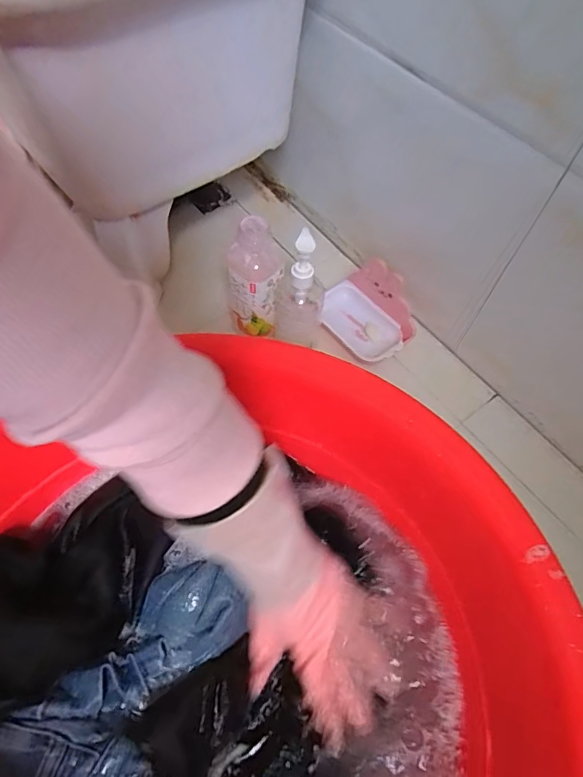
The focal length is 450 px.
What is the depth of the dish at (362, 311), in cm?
64.9
